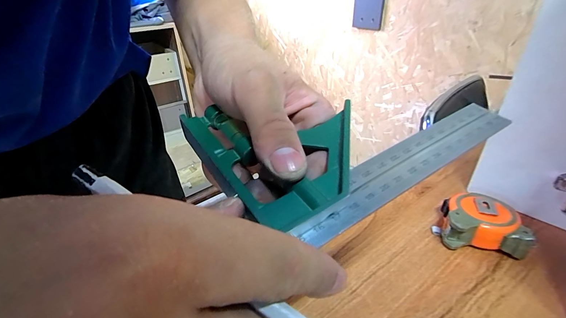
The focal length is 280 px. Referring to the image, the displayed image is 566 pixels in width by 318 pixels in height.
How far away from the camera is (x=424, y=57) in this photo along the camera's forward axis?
108.0 cm

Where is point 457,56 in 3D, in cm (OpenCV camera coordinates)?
(59.3, -35.1, 100.3)

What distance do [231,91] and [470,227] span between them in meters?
0.353

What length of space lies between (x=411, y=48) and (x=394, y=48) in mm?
69

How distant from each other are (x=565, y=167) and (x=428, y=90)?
818mm

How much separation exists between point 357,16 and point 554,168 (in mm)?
1012

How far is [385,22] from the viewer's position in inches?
44.15

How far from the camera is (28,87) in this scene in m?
0.205

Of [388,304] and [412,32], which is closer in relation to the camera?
[388,304]

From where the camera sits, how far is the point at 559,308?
1.030 feet

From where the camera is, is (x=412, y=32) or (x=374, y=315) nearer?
(x=374, y=315)

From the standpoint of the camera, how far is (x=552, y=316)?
0.306 meters

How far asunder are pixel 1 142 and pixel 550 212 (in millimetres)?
633

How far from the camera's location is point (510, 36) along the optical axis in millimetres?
880

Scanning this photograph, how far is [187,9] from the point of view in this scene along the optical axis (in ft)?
0.752

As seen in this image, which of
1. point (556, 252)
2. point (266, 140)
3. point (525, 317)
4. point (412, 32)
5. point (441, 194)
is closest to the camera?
point (266, 140)

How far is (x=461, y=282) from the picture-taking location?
33.8 centimetres

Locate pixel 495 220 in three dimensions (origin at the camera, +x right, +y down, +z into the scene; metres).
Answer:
(0.265, 0.077, 0.366)

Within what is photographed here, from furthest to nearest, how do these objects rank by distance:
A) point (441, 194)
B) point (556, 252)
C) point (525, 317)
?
point (441, 194), point (556, 252), point (525, 317)

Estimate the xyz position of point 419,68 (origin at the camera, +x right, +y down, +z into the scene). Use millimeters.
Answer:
(518, -344, 1111)

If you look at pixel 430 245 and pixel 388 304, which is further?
pixel 430 245

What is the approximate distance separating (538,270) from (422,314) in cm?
16.4

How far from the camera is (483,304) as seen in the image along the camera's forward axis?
314 millimetres
